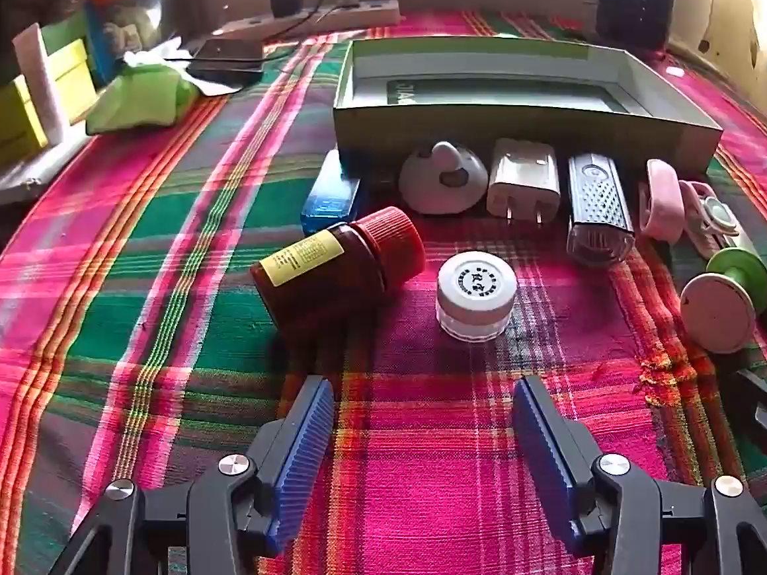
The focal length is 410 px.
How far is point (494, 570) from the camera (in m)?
0.088
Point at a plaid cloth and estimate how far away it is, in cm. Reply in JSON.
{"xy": [116, 345], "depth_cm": 13.5}
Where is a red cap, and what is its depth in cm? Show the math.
Location: (391, 235)
Edges: (375, 212), (412, 277)
Size in the image = √((412 - 375)² + (277 - 212)²) = 75 px
Real size ≈ 2.6 cm
Distance from the camera = focal length × real size / size in the image = 410 × 2.6 / 75 = 14.2 cm
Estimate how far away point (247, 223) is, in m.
0.183
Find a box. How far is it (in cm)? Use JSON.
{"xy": [406, 92], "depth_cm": 27.7}
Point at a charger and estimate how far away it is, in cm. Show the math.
Location: (524, 176)
Edges: (490, 177), (559, 187)
Size in the image = √((559 - 490)² + (187 - 177)²) = 70 px
Real size ≈ 3.1 cm
Distance from the camera = focal length × real size / size in the image = 410 × 3.1 / 70 = 18.2 cm
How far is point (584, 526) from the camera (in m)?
0.061
